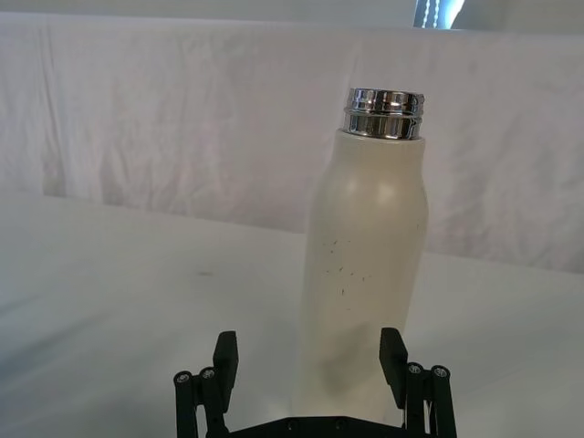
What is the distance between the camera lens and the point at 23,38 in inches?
23.98

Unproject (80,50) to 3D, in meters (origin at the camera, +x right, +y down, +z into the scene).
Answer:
(-0.358, -0.292, 0.595)

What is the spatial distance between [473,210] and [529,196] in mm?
78

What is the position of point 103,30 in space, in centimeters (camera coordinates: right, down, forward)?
(-30.9, -31.5, 57.6)

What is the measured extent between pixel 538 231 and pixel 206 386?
1.860 feet

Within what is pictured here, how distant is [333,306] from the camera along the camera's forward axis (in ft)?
0.689

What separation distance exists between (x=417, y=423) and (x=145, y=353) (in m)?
0.252

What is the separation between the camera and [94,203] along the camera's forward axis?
0.651 metres

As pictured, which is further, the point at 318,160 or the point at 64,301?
the point at 318,160

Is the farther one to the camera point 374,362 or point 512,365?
point 512,365

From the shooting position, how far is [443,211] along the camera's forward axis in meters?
0.556

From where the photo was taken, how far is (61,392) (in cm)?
26.3

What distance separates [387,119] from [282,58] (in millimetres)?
403

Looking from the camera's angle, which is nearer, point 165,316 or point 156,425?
point 156,425

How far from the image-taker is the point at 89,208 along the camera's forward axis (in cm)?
62.5

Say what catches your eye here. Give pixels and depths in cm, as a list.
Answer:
- thermos (366, 274): 19.6 cm

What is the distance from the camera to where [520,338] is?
0.356 meters

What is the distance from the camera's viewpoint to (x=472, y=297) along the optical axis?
42.6 cm
